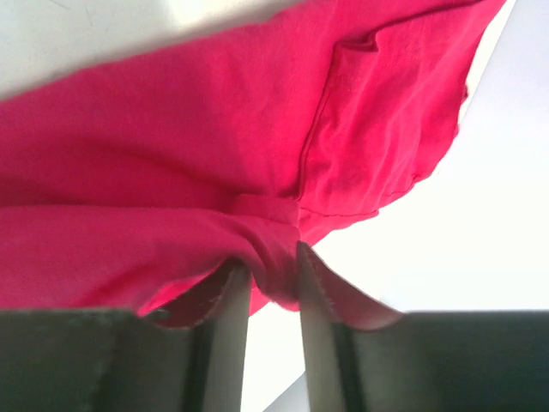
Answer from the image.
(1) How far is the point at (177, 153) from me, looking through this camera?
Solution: About 0.151 m.
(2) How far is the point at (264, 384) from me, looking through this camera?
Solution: About 0.520 m.
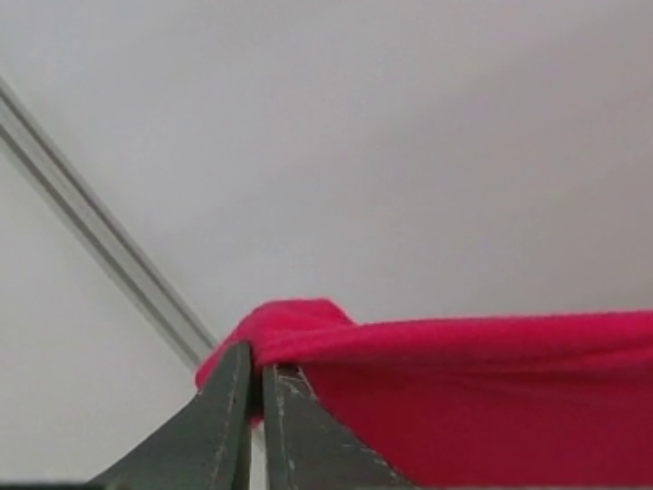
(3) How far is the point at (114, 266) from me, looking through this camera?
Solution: About 0.647 m.
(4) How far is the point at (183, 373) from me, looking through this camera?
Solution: About 0.688 m.
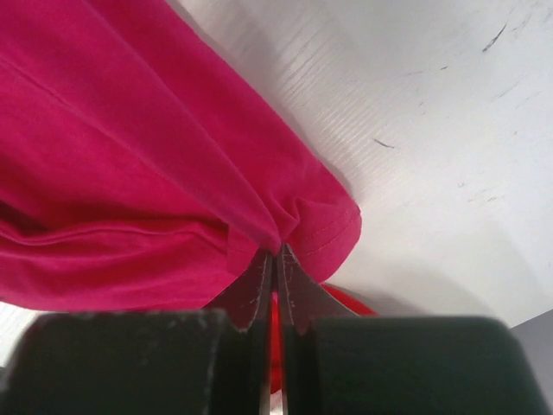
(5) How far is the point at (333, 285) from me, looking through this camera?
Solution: About 0.263 m.
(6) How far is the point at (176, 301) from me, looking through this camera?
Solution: About 0.221 m.
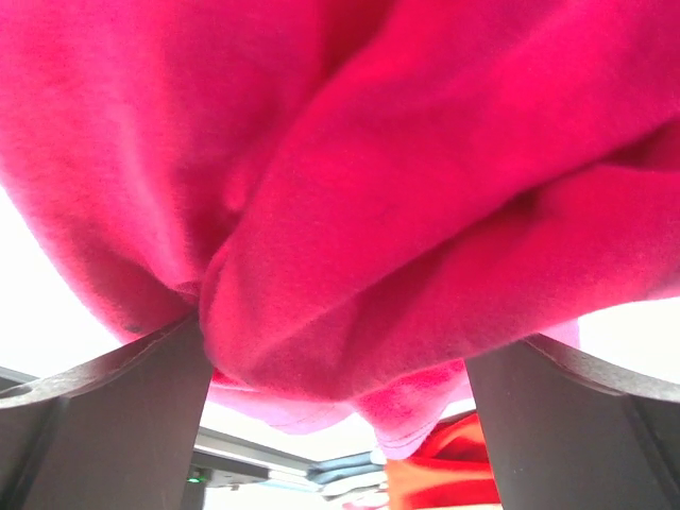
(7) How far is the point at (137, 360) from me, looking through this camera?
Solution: About 0.092 m.
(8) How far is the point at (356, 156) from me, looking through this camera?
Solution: About 0.087 m.
